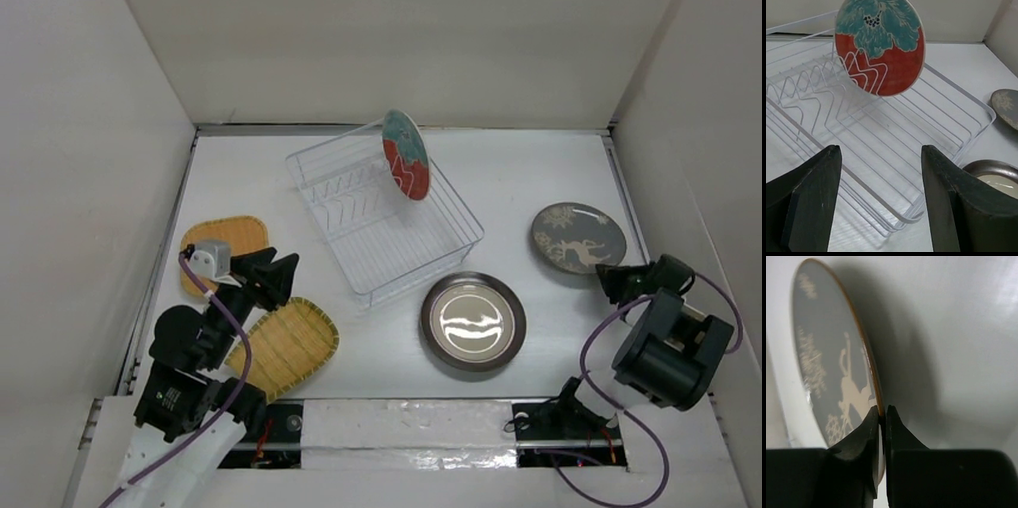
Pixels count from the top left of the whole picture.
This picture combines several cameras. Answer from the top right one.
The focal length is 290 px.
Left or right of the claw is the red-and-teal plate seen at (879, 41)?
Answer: left
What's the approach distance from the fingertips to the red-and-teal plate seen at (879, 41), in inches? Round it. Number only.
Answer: 15
